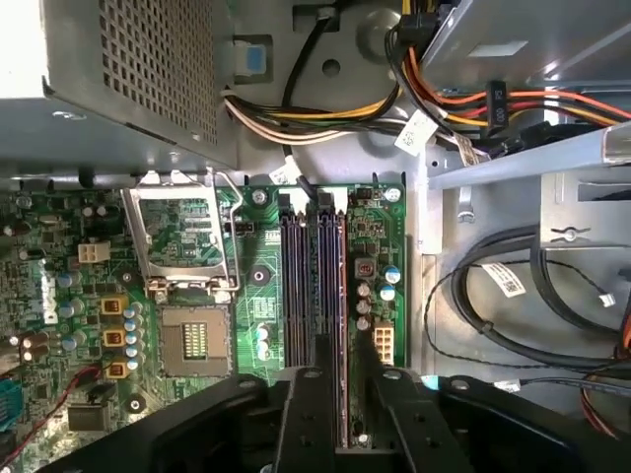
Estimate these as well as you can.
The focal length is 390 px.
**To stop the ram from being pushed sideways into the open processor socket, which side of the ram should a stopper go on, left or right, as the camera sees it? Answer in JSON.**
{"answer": "left"}

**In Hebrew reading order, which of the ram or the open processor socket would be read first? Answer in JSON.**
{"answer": "the ram"}

